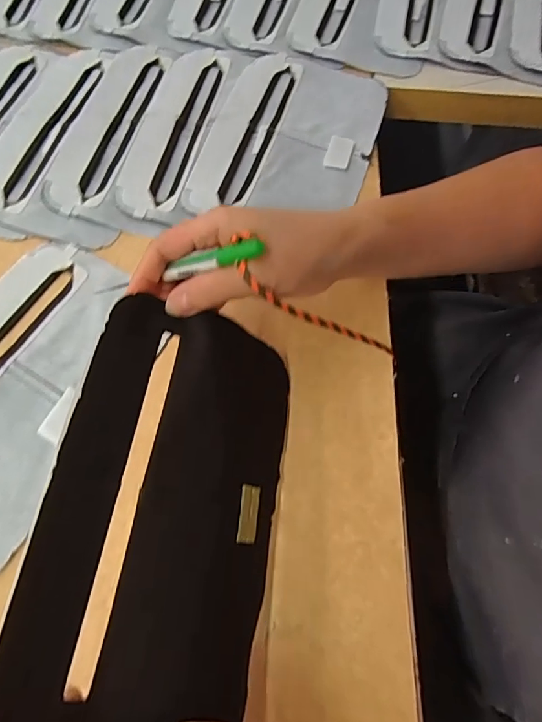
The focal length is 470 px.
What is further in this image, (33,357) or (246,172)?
(246,172)

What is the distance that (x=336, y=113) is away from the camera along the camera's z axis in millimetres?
376

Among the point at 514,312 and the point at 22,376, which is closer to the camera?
the point at 22,376

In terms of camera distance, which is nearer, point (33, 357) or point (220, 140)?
point (33, 357)

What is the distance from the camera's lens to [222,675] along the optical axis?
37.2 centimetres

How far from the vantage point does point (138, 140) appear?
353mm

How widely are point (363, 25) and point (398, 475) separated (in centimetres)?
39.8

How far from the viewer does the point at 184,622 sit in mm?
386

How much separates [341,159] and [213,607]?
370 mm

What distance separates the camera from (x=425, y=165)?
72.9cm

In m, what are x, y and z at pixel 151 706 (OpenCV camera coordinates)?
(-0.082, 0.223, 0.345)

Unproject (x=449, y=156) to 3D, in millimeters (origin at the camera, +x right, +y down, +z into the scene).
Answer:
(283, -340, 722)

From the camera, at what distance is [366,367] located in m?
0.309

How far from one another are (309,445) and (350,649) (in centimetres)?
10.4

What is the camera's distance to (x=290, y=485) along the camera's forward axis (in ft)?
0.961

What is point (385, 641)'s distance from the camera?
0.897 ft

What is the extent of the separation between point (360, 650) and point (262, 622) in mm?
52

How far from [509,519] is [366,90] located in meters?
0.346

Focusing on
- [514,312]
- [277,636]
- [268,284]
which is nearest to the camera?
[268,284]

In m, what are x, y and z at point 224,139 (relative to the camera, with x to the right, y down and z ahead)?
(-0.040, -0.187, 0.357)

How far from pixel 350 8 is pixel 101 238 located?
331mm

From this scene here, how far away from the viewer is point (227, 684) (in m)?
0.369

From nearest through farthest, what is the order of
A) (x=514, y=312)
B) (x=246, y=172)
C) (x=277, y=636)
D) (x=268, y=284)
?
(x=268, y=284) < (x=277, y=636) < (x=246, y=172) < (x=514, y=312)
